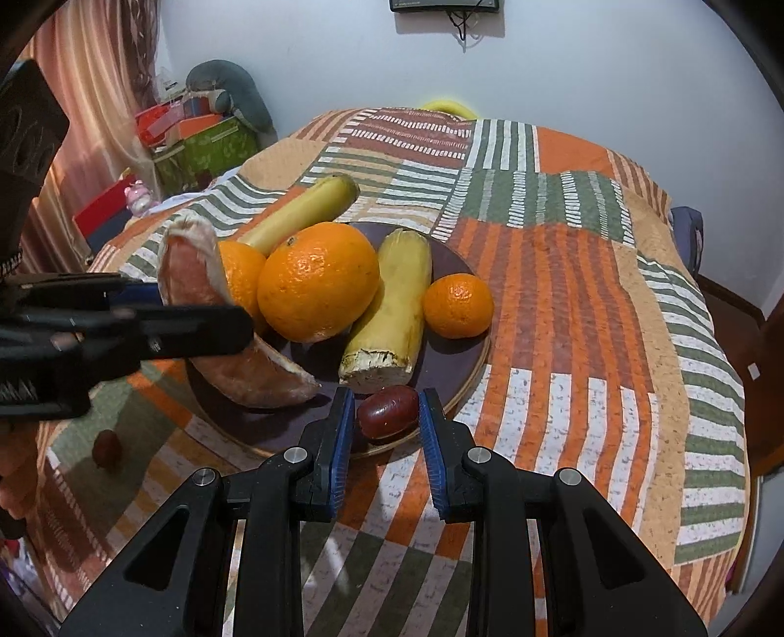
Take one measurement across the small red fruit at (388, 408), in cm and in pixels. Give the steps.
Actual span ≈ 2.1 cm
Edge pixels: (382, 389), (397, 437)
Apparent span = sqrt((397 - 382)^2 + (437 - 389)^2) = 50 px
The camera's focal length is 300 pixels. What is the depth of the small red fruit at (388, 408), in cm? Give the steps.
Depth = focal length * actual span / apparent span = 300 * 2.1 / 50 = 12.6 cm
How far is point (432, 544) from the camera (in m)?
0.11
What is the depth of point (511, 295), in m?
0.20
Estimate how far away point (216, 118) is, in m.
1.06
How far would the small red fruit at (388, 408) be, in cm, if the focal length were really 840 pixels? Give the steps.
Depth = focal length * actual span / apparent span = 840 * 2.1 / 50 = 35.3 cm
